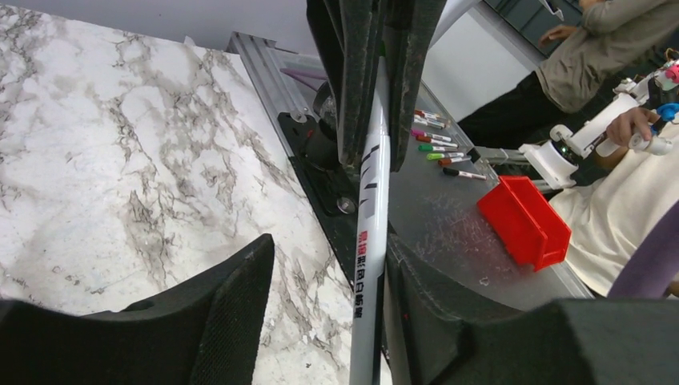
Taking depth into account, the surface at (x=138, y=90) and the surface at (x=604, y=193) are 42.9 inches apart.
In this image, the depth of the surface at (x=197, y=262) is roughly 13.5 inches.
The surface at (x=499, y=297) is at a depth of 22.2 inches.
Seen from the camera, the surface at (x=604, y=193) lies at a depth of 36.5 inches.
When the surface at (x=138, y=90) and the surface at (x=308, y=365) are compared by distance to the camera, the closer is the surface at (x=308, y=365).
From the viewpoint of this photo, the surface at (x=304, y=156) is 20.3 inches away.
